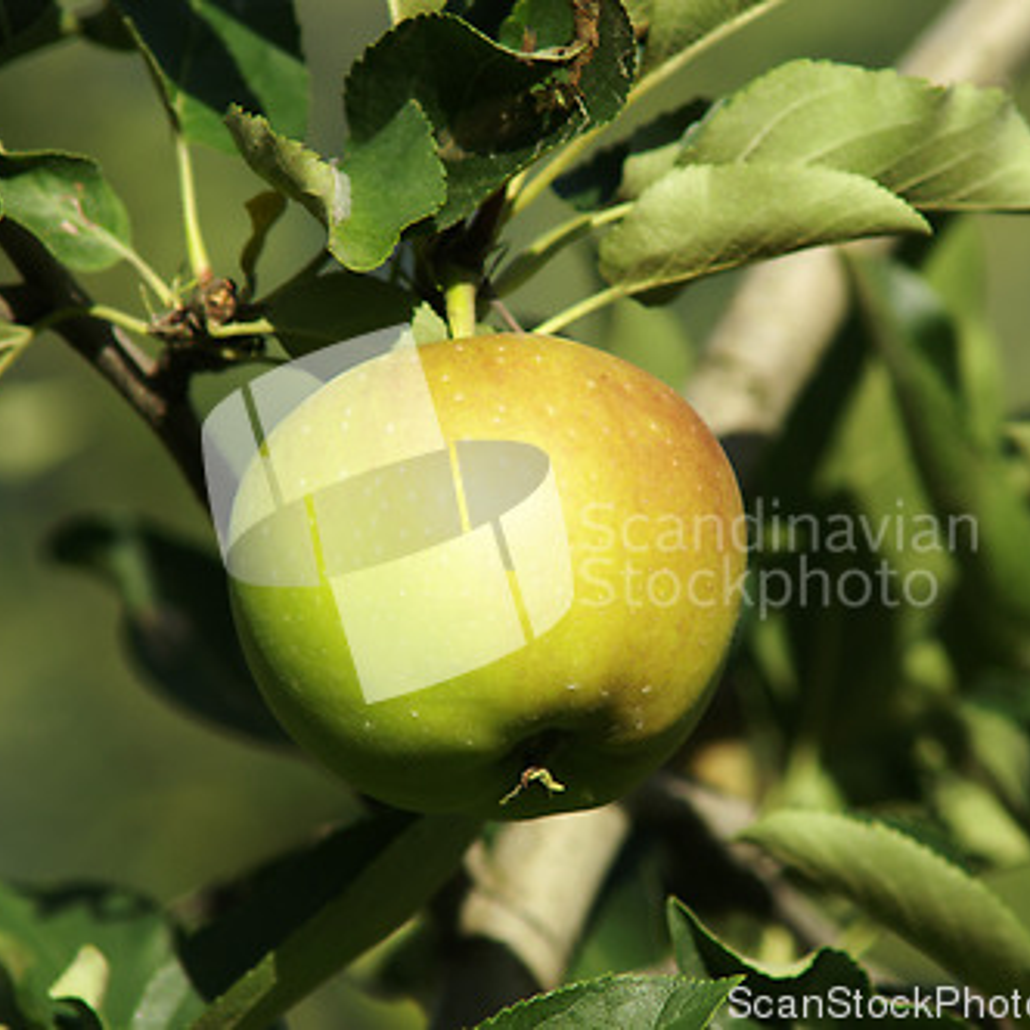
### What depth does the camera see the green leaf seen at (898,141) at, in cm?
About 35.8 cm from the camera.

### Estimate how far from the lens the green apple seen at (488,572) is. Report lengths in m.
Close to 0.321 m.

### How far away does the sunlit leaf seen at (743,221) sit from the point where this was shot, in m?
Maybe 0.344 m.

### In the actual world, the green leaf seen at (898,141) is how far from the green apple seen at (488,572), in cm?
~9.5 cm

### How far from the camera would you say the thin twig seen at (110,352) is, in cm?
About 36.4 cm.

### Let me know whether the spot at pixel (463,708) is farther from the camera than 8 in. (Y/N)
Y

